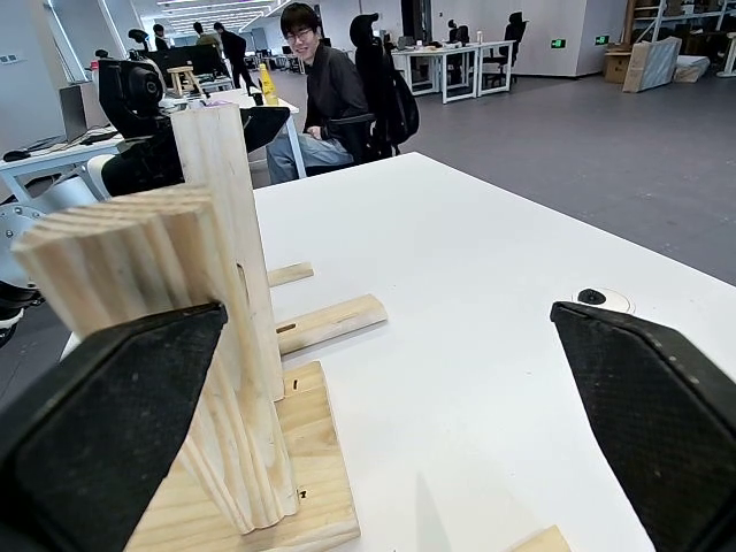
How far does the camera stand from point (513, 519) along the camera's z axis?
209mm

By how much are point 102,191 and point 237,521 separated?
281 mm

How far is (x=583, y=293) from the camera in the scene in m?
0.38

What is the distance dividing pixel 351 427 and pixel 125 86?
1.027ft

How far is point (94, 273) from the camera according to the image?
0.308 ft

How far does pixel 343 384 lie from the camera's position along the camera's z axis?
303 mm

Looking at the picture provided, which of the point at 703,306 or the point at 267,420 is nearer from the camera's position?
the point at 267,420

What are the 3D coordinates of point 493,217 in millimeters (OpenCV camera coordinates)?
(175, -118, 552)

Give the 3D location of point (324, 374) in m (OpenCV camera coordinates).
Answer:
(-0.052, 0.073, 0.314)

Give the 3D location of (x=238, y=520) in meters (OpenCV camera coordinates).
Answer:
(-0.078, 0.123, 0.189)

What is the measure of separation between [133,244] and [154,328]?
0.116 ft

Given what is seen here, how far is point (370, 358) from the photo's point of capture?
0.33m

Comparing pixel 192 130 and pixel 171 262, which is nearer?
pixel 171 262

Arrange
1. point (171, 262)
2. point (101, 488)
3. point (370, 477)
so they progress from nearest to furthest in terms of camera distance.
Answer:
point (101, 488) < point (171, 262) < point (370, 477)

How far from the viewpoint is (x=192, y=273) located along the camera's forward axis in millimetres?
101

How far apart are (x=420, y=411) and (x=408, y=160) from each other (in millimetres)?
700

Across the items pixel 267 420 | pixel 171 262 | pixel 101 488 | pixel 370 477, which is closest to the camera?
pixel 101 488

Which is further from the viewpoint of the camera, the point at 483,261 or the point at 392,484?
the point at 483,261

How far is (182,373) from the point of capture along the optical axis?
8.0 centimetres

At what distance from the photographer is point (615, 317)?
77mm

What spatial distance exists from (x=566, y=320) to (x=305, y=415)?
0.22m

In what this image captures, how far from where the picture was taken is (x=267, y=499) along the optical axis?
0.621ft

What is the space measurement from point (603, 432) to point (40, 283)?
14.4 cm
